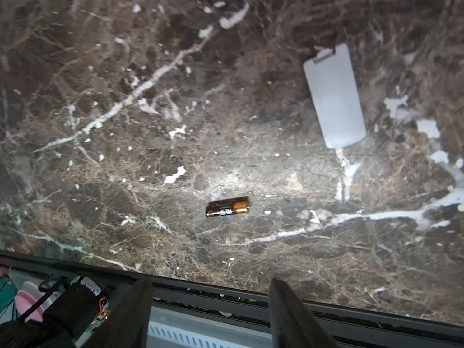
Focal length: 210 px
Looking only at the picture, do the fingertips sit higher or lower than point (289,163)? lower
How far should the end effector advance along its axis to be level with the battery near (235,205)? approx. 96 mm
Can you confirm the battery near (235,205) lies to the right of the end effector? yes
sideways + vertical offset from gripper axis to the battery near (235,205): right: 26 mm and down: 28 mm
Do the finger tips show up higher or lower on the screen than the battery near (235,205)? lower
